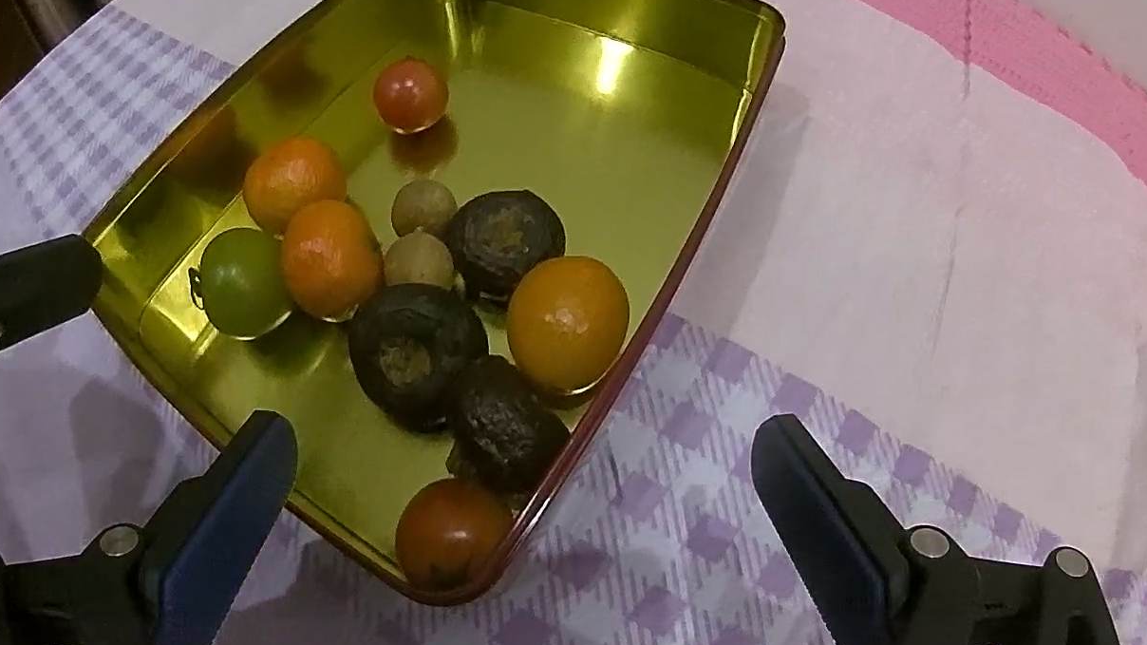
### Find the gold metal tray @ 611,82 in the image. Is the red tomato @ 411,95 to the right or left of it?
left

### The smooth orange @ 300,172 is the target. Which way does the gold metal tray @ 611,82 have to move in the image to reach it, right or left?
left

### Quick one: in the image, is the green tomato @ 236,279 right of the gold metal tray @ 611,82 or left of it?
left

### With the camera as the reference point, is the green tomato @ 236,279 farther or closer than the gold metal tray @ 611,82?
closer

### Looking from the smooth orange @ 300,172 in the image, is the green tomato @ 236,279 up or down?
down

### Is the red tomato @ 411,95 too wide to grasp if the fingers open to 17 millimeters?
Yes

